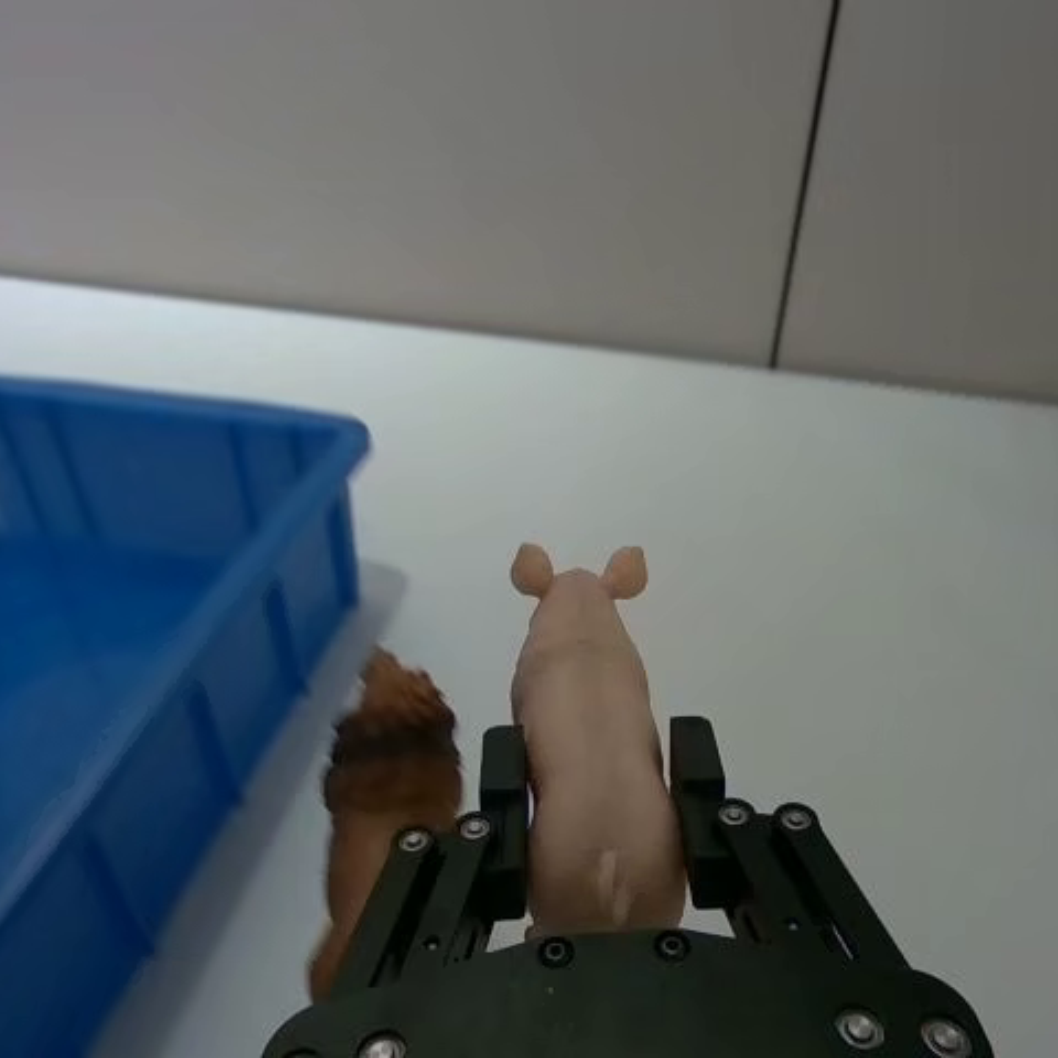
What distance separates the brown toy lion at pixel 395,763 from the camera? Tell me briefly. Close to 19.8 cm.
